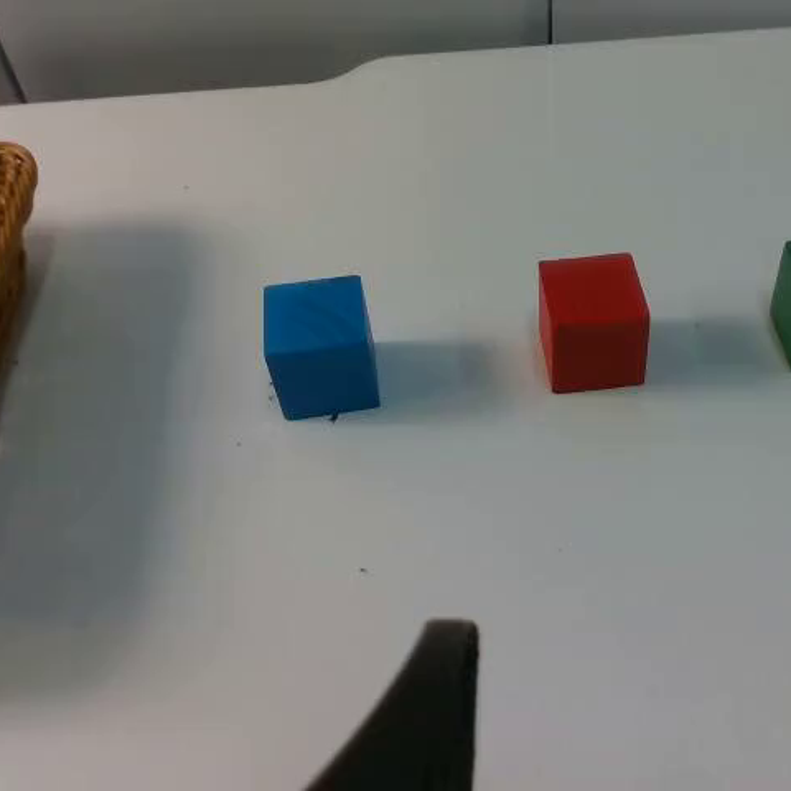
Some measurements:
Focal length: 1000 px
Is the blue cube at column 318, row 353's width bigger than 5 in?
[a] No
[b] Yes
=> [a]
Looking at the red cube at column 594, row 312, how wide is it?
[a] 1 in
[b] 2 in
=> [b]
Tell me the distance from the viewpoint to the blue cube at column 318, row 353.
[a] 19 in
[b] 12 in
=> [a]
